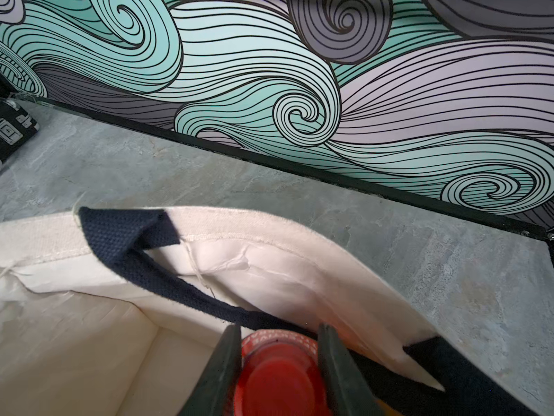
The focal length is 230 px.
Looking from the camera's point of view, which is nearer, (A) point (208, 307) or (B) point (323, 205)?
(A) point (208, 307)

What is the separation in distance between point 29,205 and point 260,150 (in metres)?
0.41

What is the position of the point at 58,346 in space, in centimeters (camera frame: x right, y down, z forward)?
(-16.8, 9.9, 18.1)

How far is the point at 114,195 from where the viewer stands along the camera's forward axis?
411mm

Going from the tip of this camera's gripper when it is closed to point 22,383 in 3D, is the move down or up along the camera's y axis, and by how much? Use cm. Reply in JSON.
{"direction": "down", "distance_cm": 6.3}

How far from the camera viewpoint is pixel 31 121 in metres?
0.46

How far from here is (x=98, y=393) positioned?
0.724ft

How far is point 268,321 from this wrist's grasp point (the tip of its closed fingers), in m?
0.07

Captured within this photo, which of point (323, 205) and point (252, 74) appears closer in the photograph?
point (252, 74)

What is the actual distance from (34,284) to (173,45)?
1.192ft

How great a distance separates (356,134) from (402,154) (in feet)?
0.27

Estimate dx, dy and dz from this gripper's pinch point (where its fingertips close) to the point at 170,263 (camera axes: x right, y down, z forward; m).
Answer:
(-0.065, -0.019, 0.045)

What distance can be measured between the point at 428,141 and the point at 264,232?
361mm

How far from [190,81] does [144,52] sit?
8.2 cm

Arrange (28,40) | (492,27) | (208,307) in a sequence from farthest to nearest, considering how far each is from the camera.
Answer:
(28,40)
(492,27)
(208,307)

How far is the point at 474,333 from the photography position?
1.072ft

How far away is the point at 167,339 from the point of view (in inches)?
11.20

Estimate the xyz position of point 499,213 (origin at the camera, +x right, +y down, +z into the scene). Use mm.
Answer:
(400, 9, 417)

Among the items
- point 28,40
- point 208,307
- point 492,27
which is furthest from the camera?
point 28,40

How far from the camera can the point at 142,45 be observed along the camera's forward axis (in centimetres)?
38.5

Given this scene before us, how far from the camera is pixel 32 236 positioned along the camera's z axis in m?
0.13

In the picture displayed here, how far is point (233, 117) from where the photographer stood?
1.455 feet

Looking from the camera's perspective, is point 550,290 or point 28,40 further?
point 28,40

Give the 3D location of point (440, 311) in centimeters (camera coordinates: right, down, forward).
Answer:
(24.0, 14.0, 34.1)

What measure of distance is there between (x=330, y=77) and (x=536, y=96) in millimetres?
246

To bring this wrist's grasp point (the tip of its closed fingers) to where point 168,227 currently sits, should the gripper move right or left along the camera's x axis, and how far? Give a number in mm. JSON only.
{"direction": "left", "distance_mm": 58}

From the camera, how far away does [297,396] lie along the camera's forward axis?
0.210 feet
